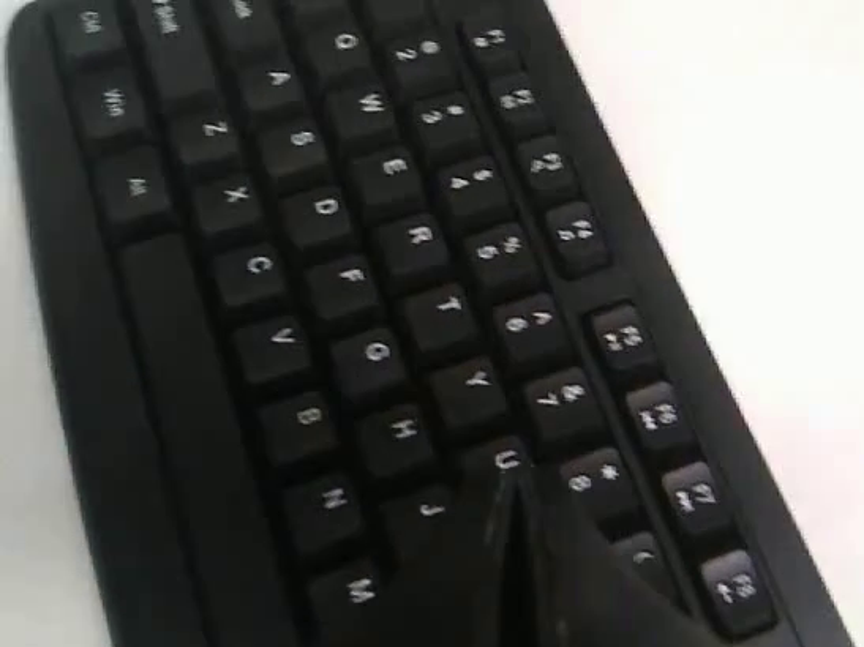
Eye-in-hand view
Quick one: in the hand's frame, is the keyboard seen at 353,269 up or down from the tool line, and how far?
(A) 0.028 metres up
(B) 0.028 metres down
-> A
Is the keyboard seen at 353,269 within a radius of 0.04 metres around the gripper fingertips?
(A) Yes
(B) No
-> B
